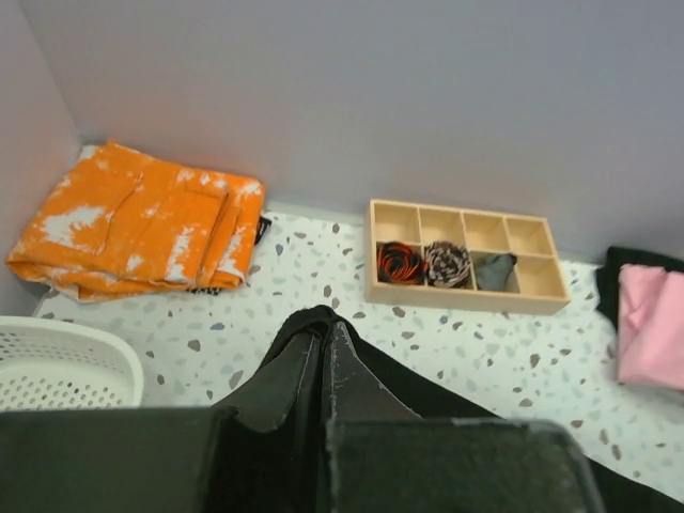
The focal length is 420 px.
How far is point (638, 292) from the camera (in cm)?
66.2
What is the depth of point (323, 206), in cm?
71.3
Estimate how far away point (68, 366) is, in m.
0.509
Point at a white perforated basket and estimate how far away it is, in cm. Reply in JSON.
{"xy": [58, 366], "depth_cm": 50.8}
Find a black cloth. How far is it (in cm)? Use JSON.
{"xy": [618, 255], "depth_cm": 73.4}
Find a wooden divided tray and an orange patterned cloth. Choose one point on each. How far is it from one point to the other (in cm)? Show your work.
Wooden divided tray: at (535, 291), depth ≈ 67.3 cm
Orange patterned cloth: at (134, 223), depth ≈ 57.7 cm
Difference in the image plane ≈ 61.1 cm
Depth difference = 67.3 - 57.7 = 9.6 cm
Total distance = sqrt(difference in the image plane^2 + depth difference^2) = sqrt(61.1^2 + 9.6^2) = 61.8 cm
